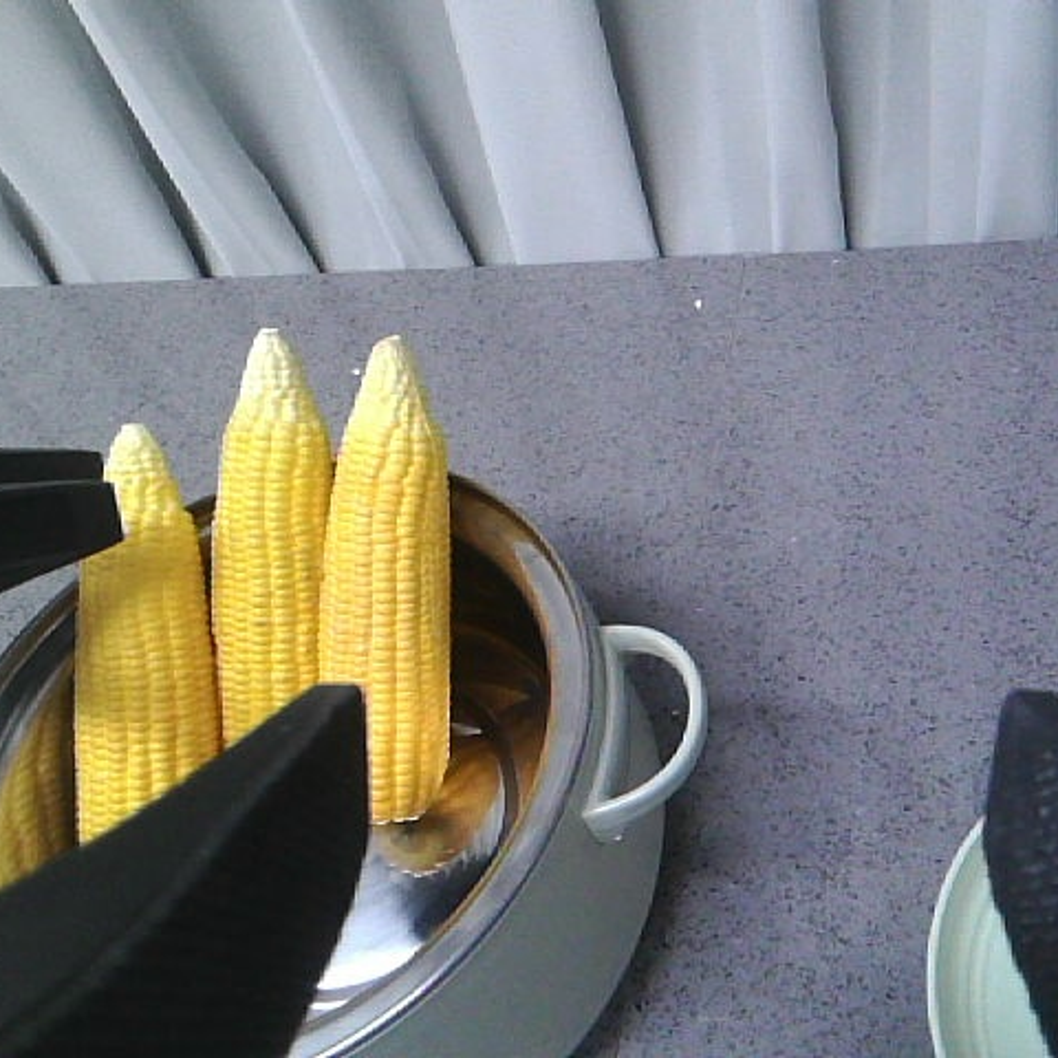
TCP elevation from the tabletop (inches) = 13.1
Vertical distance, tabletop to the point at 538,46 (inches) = 6.0
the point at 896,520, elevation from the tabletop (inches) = 0.0
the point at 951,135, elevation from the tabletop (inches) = 2.7
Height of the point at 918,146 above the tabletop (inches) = 2.4
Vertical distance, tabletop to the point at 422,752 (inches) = 3.6
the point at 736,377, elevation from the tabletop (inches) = 0.0
